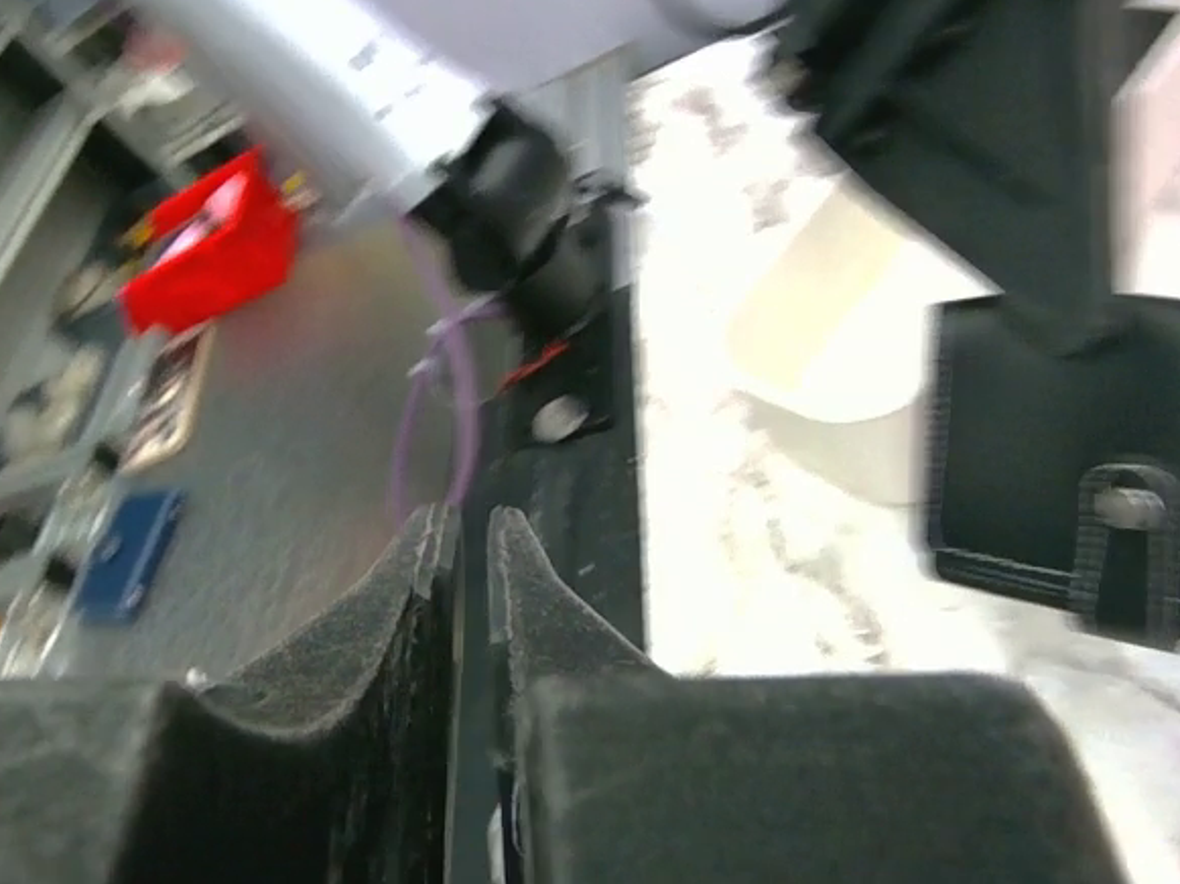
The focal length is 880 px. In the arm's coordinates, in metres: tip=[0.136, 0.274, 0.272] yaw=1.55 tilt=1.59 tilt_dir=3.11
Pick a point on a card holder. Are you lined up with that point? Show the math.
Card holder: at (1144, 464)
Spot straight below the gripper: (857, 867)
Gap right in the image: about 0.114 m
Gap up in the image: about 0.039 m
Image right, in the arm's axes = (cos(yaw), sin(yaw)) = (cos(1.55), sin(1.55)) = (0.021, 1.000)
Image up, in the arm's axes = (-sin(yaw), cos(yaw)) = (-1.000, 0.021)
Move = gap right * image right + gap up * image up = 0.114 * (0.021, 1.000) + 0.039 * (-1.000, 0.021) = (-0.037, 0.115) m
Target = tip + move = (0.136, 0.274) + (-0.037, 0.115) = (0.099, 0.389) m
Length of the move = sqrt((-0.037)^2 + 0.115^2) = 0.121 m
Lined up (within 0.02 m)? 0.121 >= 0.02, so no
